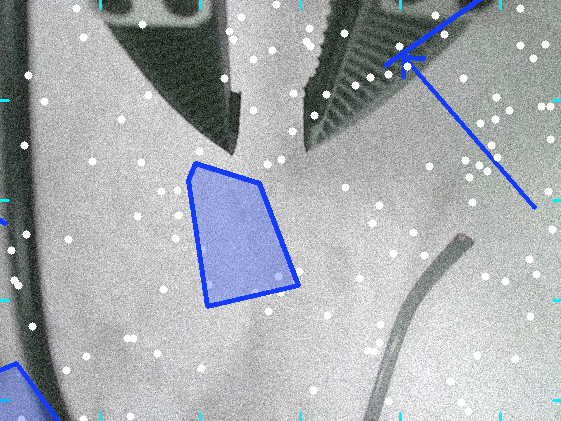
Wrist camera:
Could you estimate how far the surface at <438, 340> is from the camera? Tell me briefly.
The depth of the surface at <438, 340> is 14 cm.
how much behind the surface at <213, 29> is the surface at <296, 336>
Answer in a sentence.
The difference in camera distance, the surface at <296, 336> minus the surface at <213, 29>, is 5 cm.
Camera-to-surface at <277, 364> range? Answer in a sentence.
From the lens, the surface at <277, 364> is about 13 cm away.
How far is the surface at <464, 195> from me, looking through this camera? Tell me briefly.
The depth of the surface at <464, 195> is 15 cm.
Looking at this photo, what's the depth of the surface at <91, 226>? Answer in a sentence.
From the lens, the surface at <91, 226> is about 13 cm away.
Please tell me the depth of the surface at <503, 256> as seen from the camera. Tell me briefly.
The depth at the surface at <503, 256> is 15 cm.
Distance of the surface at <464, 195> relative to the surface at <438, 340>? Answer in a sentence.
A string stretched from the surface at <438, 340> to the surface at <464, 195> would measure 5 cm.
